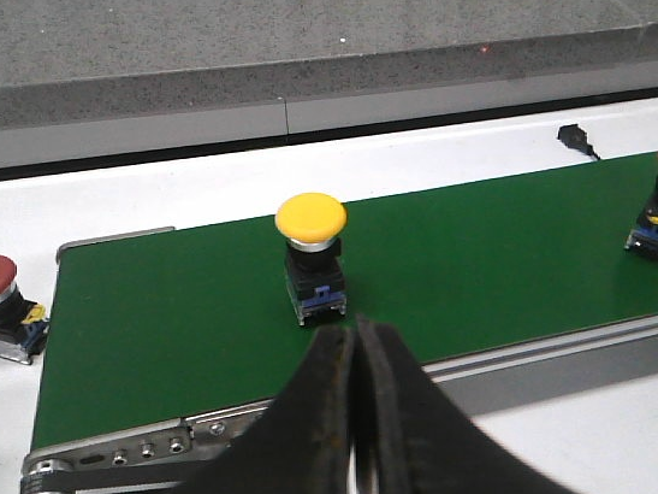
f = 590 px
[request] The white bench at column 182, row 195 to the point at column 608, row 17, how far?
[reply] 0.465 m.
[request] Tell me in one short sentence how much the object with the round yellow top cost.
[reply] I can't tell its price from the photo.
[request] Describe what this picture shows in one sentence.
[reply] A green board in a metal frame lies on a white surface, with a yellow-topped black object standing on it, other dark objects near the left and right edges, and a blurry dark gripper in the foreground.
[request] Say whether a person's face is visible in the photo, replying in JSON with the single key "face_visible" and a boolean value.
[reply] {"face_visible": false}
